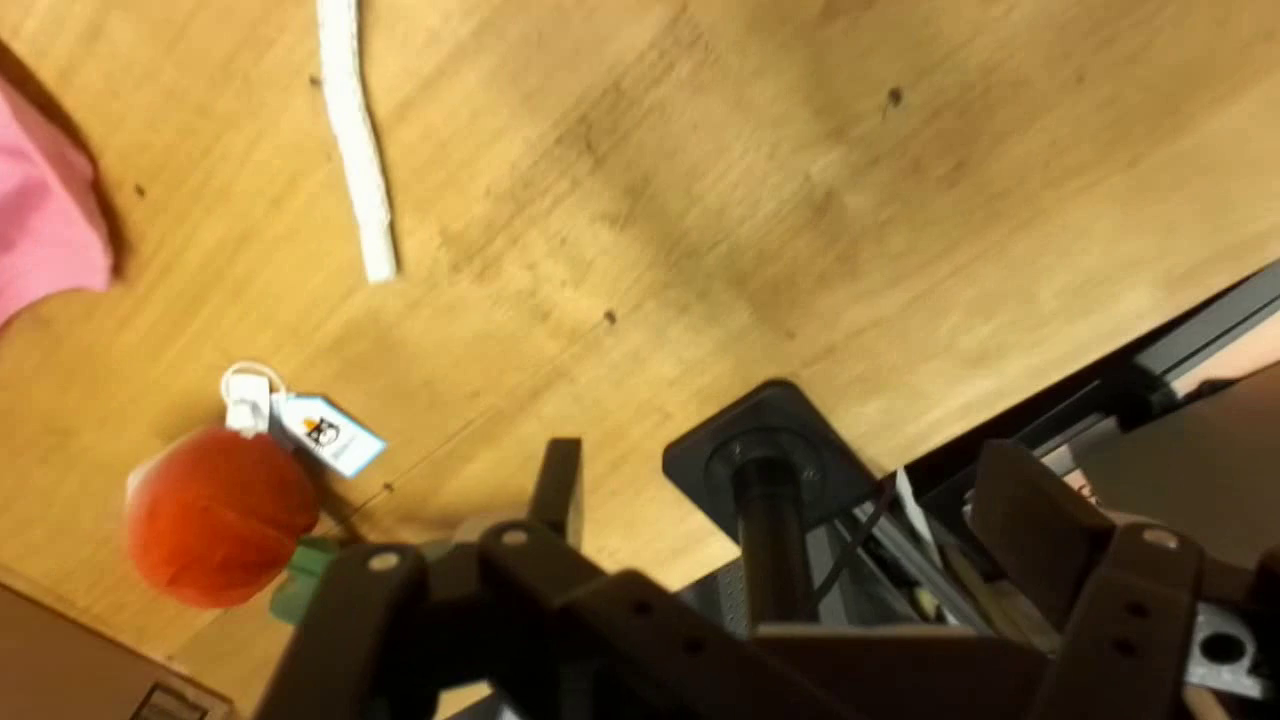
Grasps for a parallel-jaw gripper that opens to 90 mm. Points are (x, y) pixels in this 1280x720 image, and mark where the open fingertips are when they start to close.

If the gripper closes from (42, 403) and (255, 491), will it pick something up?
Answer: No

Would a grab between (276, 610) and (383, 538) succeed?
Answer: No

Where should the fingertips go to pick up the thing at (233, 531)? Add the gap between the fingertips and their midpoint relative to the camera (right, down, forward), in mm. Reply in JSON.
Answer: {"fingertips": [[126, 489], [323, 566]], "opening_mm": 90, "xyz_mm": [-189, 75, 334]}

